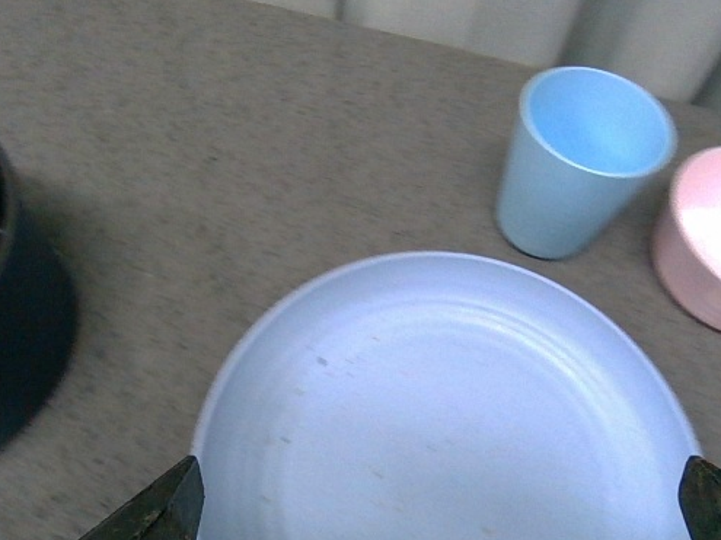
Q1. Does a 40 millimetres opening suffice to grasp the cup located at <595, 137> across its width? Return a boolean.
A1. false

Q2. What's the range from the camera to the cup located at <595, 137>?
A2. 320 millimetres

